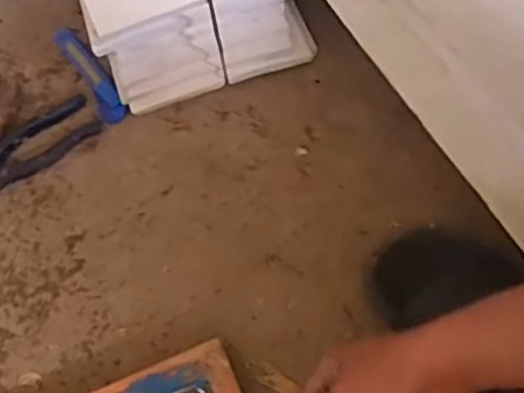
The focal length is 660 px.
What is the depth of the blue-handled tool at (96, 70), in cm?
73.3
